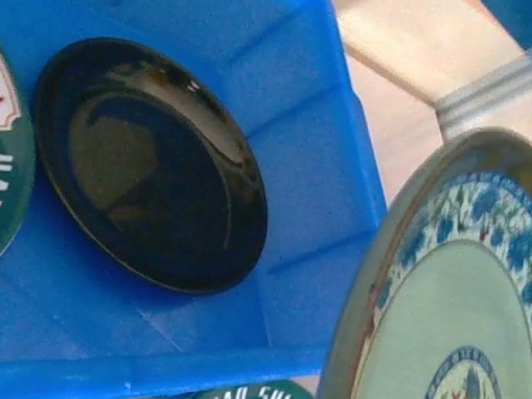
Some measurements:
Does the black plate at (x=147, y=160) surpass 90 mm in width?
Yes.
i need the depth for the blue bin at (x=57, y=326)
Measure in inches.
9.8
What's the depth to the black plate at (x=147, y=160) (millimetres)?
309
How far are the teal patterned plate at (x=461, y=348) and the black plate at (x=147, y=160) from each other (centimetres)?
22.9
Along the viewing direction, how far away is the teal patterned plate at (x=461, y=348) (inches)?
5.5
